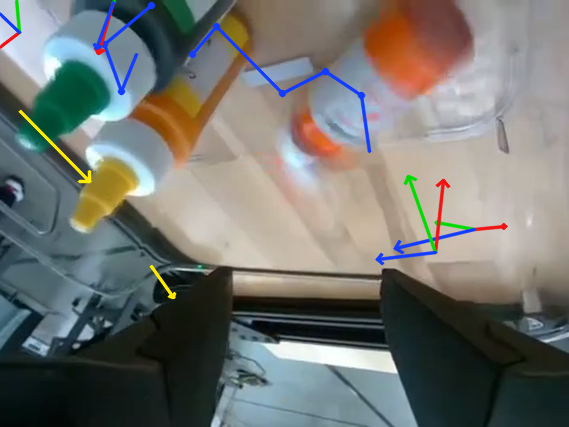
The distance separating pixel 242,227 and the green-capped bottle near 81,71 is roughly 23.4 cm.
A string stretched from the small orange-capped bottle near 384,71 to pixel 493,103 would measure 7.1 cm.
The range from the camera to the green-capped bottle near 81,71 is 10.0 cm.
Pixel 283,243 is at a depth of 33.0 cm.
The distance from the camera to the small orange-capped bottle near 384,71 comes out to 14.5 cm.
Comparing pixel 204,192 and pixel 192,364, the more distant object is pixel 204,192.
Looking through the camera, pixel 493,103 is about 18.3 cm away.
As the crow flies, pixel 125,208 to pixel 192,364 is 31.3 cm.
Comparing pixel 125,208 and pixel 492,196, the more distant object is pixel 125,208.
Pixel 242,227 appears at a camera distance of 32.8 cm.
